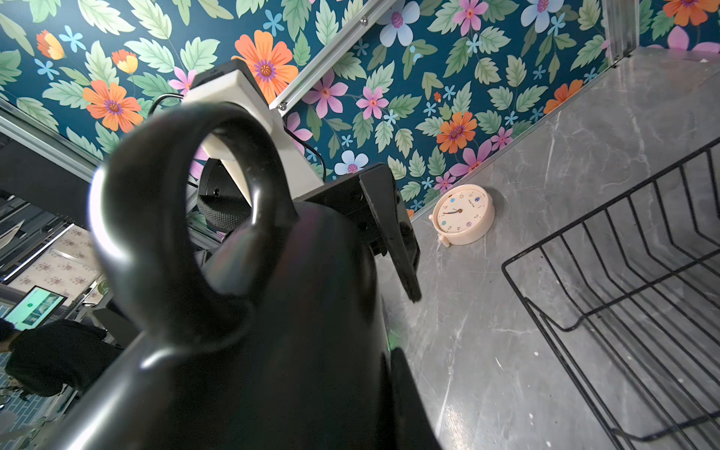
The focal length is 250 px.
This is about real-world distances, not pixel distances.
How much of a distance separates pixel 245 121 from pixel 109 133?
668mm

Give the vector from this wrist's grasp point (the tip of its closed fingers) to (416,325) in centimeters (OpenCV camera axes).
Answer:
(7.7, 14.4, 38.8)

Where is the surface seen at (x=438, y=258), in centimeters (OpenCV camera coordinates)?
(13.2, 8.3, 53.9)

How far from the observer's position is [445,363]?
41.2 cm

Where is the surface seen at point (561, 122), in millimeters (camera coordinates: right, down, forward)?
(392, -189, 538)

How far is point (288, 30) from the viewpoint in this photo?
46.7cm

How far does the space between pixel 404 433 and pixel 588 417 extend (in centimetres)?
36.3

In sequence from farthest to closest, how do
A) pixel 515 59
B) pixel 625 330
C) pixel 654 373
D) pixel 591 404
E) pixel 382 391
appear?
pixel 515 59 → pixel 625 330 → pixel 654 373 → pixel 591 404 → pixel 382 391

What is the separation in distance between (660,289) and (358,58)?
1.895 ft

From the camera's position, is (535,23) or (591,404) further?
(535,23)

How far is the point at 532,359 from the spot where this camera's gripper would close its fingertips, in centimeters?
35.5

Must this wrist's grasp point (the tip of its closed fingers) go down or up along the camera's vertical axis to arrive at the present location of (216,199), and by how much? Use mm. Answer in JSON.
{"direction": "up", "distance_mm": 65}

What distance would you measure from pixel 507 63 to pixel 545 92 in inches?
5.23

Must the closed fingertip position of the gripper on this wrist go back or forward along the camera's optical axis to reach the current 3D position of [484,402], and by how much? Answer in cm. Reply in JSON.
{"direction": "forward", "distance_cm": 25.7}

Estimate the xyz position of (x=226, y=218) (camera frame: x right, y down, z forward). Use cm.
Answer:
(-13.6, 0.2, 22.7)

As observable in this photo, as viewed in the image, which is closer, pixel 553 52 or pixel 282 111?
pixel 282 111

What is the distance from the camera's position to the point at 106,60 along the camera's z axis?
44.7 centimetres

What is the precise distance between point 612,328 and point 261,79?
675 millimetres

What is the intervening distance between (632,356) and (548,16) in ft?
1.95

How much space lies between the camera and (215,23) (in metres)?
0.44

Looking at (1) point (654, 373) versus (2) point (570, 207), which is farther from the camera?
(2) point (570, 207)

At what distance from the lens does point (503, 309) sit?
40.3 centimetres

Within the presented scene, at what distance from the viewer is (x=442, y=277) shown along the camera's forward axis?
0.51 metres

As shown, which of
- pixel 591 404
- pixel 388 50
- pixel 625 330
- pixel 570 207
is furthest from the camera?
pixel 388 50

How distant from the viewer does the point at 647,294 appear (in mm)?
309

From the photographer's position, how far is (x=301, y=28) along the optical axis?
1.535 ft

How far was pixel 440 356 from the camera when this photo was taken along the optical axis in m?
0.42
